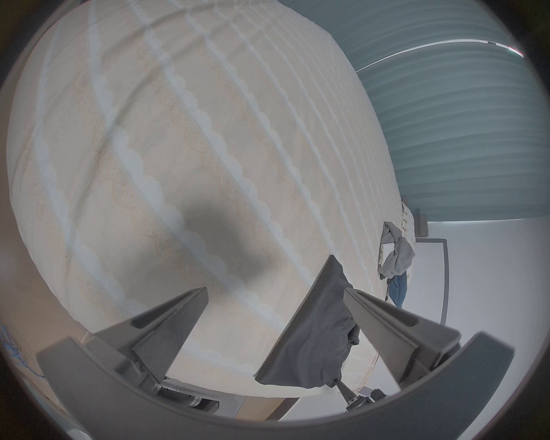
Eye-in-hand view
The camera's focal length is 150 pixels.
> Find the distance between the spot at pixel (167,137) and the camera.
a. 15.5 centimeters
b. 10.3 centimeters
b
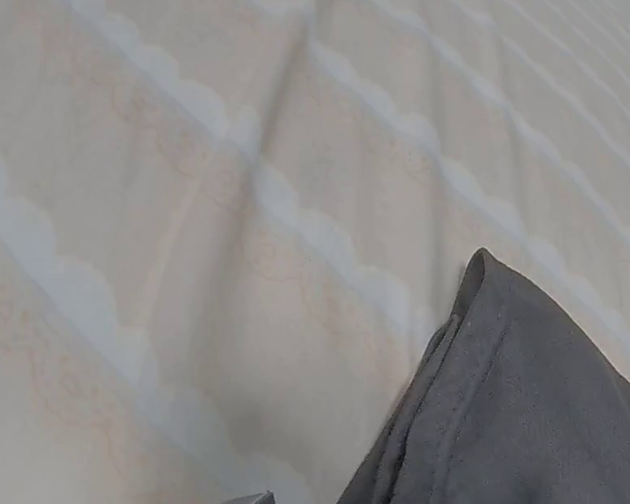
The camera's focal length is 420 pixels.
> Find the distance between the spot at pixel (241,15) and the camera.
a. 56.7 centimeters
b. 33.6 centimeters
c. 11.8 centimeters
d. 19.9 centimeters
d
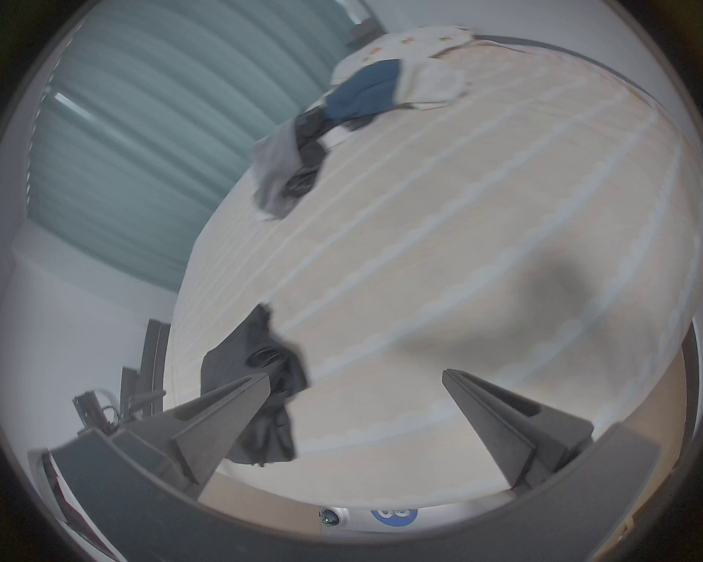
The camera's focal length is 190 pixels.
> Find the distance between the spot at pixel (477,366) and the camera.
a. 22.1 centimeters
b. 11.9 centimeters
b
